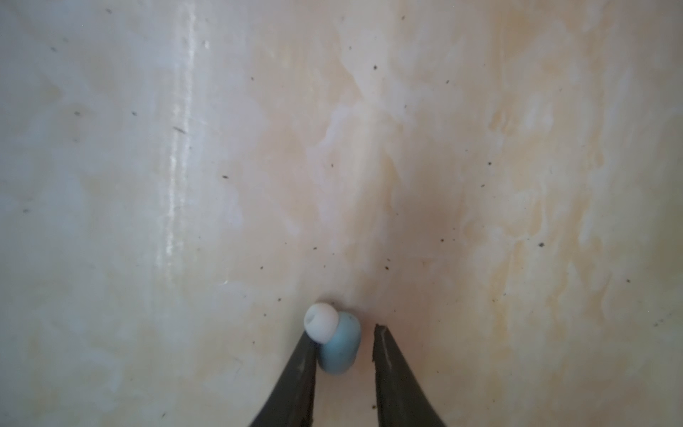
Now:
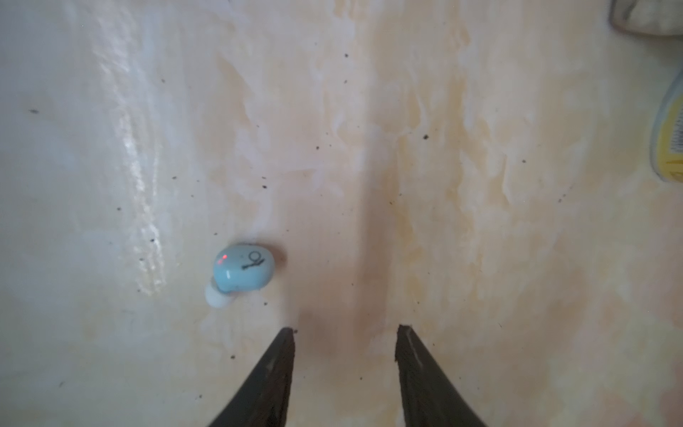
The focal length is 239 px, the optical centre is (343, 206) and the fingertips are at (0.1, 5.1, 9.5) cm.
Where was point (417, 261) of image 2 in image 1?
[503, 360]
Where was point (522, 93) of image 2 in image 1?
[640, 216]
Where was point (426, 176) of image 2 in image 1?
[532, 280]
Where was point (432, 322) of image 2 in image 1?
[502, 421]
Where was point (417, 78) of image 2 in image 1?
[546, 190]
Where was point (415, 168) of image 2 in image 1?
[524, 272]
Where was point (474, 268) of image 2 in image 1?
[556, 377]
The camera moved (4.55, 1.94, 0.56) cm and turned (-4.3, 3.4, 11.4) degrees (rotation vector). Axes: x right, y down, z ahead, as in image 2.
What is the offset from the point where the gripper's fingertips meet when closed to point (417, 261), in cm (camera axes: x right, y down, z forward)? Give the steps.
Match in image 1: (503, 360)
Lens distortion: small
Without the rotation = (503, 360) rotated by (4.3, -3.4, -11.4) degrees = (501, 301)
Parallax in x = 501 - 417 = 84 px
Pixels from centre = 501 - 343 = 158 px
Depth = (focal length × move right - pixels from centre × move ahead) / parallax = (239 × 4.55 - 158 × 0.56) / 84 = (1087.45 - 88.48) / 84 = 998.97 / 84 = 11.9 cm
Right of the camera = (x - centre x) × depth / focal length = (417 - 343) × 11.9 / 239 = 3.7 cm
Down from the camera = (y - centre y) × depth / focal length = (261 - 206) × 11.9 / 239 = 2.7 cm
Offset = (right, down, depth) - fingertips = (3.7, 2.7, 11.9) - (0.1, 5.1, 9.5) = (3.6, -2.4, 2.4) cm
Would closing now pinch that exact spot? no
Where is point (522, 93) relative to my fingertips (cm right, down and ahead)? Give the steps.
Match in image 1: (640, 216)
Lens distortion: small
Without the rotation = (640, 216) rotated by (4.3, -3.4, -11.4) degrees = (603, 144)
Parallax in x = 603 - 522 = 81 px
Pixels from centre = 603 - 343 = 260 px
Depth = (focal length × move right - pixels from centre × move ahead) / parallax = (239 × 4.55 - 260 × 0.56) / 81 = (1087.45 - 145.6) / 81 = 941.85 / 81 = 11.6 cm
Right of the camera ≈ 8.7 cm
Down from the camera ≈ -5.1 cm
Offset = (right, down, depth) - fingertips = (8.7, -5.1, 11.6) - (0.1, 5.1, 9.5) = (8.6, -10.2, 2.1) cm
Would closing now pinch that exact spot? no
